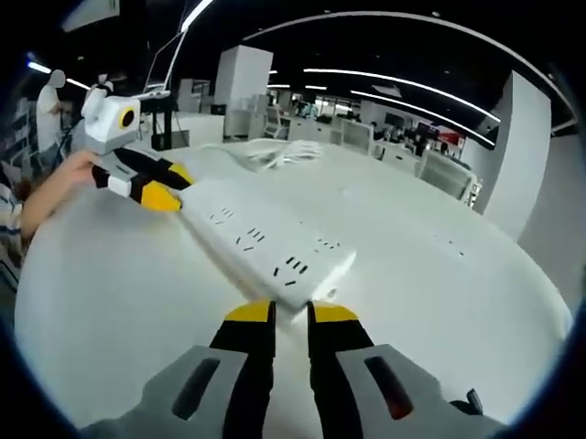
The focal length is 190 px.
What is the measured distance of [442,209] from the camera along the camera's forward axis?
1.372ft

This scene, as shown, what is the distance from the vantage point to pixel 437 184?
1.110 meters

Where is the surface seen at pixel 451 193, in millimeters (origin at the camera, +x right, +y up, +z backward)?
(1157, 184, -1037)

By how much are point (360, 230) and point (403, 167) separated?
6.679 ft

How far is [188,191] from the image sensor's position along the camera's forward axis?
0.214 m

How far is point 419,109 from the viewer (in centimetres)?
344.1

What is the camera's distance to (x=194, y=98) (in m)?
3.932

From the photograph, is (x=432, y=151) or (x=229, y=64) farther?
(x=229, y=64)

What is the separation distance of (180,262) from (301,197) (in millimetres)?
208

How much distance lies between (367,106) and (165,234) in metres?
5.271

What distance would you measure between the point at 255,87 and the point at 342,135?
287.2 cm

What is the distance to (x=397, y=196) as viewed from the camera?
16.36 inches

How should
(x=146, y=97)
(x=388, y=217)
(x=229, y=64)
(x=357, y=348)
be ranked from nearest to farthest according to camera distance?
(x=357, y=348) < (x=388, y=217) < (x=146, y=97) < (x=229, y=64)

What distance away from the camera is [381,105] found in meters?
3.886

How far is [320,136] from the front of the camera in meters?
2.470

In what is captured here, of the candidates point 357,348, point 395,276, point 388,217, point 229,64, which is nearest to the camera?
point 357,348

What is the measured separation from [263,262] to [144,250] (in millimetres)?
128

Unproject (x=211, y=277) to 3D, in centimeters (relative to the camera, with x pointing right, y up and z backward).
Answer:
(-6.9, -5.0, -15.0)

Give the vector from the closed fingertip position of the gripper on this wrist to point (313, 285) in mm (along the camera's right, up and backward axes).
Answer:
(5, 7, -6)

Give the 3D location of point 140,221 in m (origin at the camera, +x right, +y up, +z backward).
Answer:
(-0.188, -0.004, -0.188)

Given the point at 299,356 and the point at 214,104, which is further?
the point at 214,104

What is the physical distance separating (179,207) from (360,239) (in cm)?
22.3

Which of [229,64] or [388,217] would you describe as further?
[229,64]

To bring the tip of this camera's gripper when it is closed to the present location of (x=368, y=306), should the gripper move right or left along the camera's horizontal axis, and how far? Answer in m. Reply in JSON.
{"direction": "right", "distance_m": 0.056}

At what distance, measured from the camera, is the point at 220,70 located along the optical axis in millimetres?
3486

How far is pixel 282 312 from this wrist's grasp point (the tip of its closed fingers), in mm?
22

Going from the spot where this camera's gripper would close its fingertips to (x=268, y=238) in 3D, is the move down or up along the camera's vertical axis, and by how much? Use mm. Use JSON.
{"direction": "up", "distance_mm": 39}
